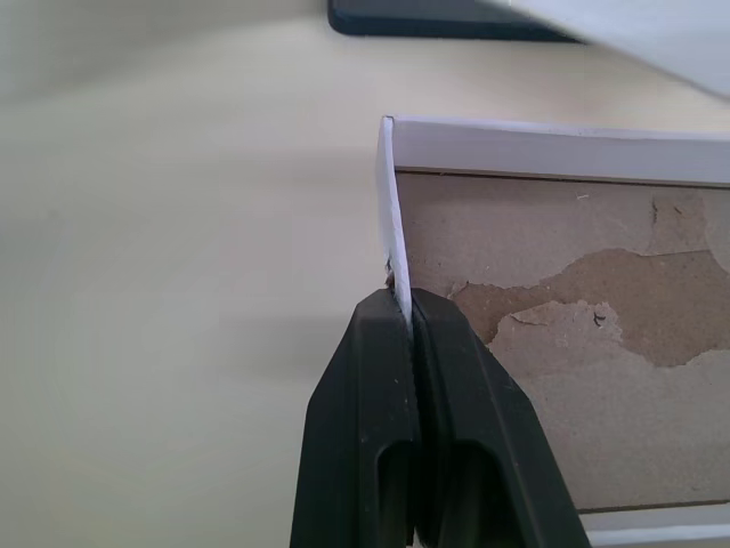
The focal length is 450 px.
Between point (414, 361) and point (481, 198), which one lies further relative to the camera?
point (481, 198)

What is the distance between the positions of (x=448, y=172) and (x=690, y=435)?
8.5 centimetres

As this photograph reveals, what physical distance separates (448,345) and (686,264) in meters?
0.09

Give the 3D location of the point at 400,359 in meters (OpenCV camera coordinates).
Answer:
(0.006, 0.013, 0.068)

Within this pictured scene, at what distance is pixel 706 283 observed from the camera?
120 millimetres

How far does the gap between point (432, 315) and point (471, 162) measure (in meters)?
0.06

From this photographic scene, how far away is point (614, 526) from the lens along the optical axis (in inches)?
3.55

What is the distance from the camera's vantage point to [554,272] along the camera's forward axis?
11.5 centimetres

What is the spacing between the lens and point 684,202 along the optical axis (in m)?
0.13

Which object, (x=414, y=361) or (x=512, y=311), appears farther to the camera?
(x=512, y=311)

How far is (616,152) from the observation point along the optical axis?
120 mm

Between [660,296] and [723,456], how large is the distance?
1.54 inches

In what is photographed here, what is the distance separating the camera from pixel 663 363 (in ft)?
0.36

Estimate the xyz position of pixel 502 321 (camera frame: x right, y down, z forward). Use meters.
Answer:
(0.034, 0.011, 0.107)

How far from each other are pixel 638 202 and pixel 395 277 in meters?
0.09

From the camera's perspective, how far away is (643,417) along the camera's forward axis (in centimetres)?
10.4

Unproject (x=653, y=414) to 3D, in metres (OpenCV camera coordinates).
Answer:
(0.069, 0.033, 0.104)

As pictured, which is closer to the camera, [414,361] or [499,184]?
[414,361]

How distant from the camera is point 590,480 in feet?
0.32

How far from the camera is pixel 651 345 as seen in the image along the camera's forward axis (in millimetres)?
111
